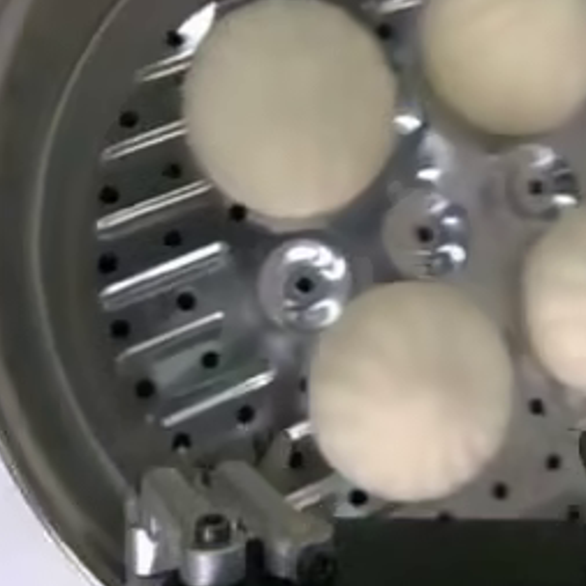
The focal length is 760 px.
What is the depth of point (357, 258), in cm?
29.0
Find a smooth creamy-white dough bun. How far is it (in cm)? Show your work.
Location: (288, 93)
Opposite edges: (186, 107), (394, 107)
Apparent span = 394 - 186 = 208 px
Physical span ~ 7.4 cm
Distance = focal length * physical span / apparent span = 760 * 7.4 / 208 = 27.0 cm
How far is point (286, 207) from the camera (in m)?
0.266
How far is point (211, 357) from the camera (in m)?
0.274
